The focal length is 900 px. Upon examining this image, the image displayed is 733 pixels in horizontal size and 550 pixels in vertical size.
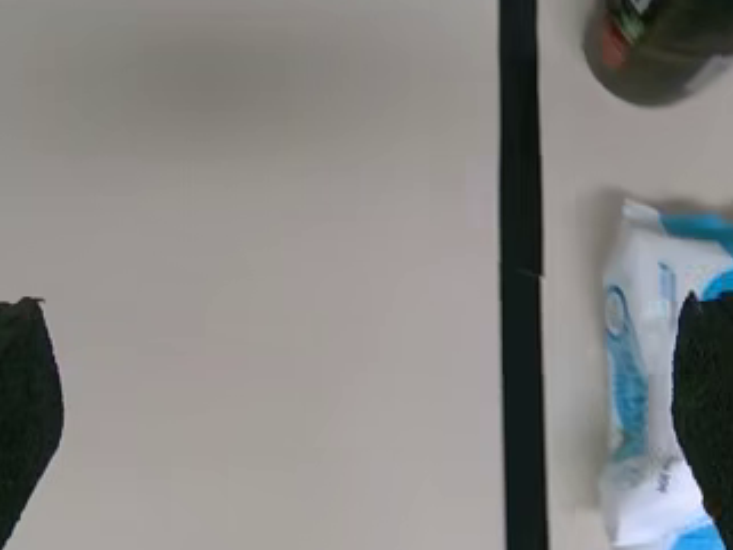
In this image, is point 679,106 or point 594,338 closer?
point 594,338

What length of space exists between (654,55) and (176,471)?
0.258 metres

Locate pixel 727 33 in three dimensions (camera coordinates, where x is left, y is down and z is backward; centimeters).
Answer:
(-13.9, -9.3, -33.4)

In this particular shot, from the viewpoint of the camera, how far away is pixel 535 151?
404 millimetres

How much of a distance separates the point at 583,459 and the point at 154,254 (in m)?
0.201

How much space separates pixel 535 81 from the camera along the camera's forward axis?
413 mm

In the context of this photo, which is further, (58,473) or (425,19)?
(425,19)

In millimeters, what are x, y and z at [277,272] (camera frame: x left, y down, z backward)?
(37, -1, -387)

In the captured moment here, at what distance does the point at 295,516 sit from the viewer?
1.192ft

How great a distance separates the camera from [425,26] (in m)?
0.418

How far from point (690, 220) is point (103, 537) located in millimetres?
274

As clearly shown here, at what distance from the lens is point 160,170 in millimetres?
397

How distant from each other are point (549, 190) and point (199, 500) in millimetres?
199

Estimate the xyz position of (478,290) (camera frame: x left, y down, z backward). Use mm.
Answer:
(-49, 7, -388)

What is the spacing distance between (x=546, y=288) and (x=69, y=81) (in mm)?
230

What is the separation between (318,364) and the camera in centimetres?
37.9

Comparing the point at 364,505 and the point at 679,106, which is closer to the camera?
the point at 364,505

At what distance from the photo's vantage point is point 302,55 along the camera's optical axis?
1.353ft

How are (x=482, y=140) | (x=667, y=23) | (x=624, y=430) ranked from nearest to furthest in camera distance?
(x=667, y=23)
(x=624, y=430)
(x=482, y=140)

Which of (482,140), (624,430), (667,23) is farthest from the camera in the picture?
(482,140)

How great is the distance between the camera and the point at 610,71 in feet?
1.298

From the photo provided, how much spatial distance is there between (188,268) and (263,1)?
0.430 ft

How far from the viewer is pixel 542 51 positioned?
16.39 inches
